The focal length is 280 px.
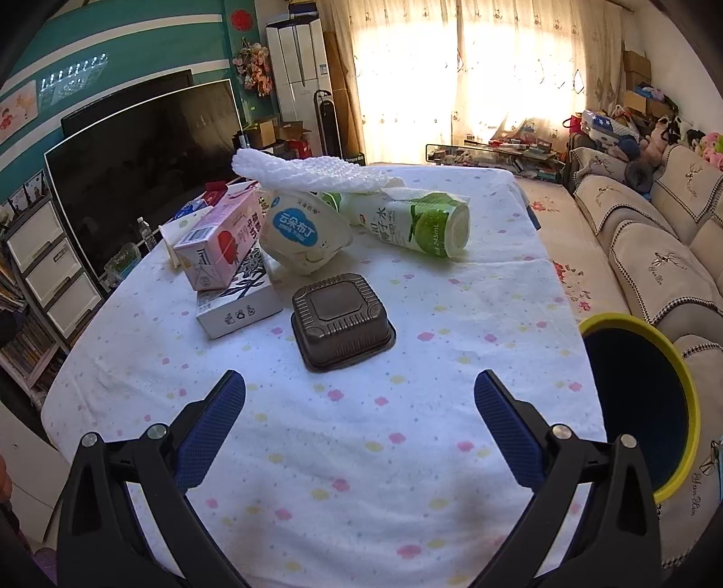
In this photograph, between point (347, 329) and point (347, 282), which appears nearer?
point (347, 329)

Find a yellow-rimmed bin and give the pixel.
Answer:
(642, 406)

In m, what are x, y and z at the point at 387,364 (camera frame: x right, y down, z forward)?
(0.020, 0.047, 0.185)

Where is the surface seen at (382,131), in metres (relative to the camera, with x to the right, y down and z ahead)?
(0.249, -1.677, 2.495)

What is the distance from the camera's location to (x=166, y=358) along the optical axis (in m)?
0.208

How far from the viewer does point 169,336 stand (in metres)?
0.230

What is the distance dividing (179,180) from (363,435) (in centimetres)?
194.2

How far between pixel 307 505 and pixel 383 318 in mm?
129

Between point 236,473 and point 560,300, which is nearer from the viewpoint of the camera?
point 236,473

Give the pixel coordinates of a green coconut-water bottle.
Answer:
(415, 221)

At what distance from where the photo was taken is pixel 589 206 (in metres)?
1.179

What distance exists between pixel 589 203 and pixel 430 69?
6.110 ft

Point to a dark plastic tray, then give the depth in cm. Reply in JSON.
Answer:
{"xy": [339, 319], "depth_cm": 18.4}

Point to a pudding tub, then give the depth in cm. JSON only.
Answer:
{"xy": [304, 232], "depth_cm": 22.4}

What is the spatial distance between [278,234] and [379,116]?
9.244 feet

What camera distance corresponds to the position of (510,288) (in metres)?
0.220

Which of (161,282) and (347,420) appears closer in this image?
(347,420)

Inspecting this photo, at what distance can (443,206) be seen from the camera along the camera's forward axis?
0.754 feet

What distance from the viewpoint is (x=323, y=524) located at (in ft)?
0.358

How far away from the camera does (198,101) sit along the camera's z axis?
4.323ft

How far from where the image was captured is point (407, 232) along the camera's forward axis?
0.257m
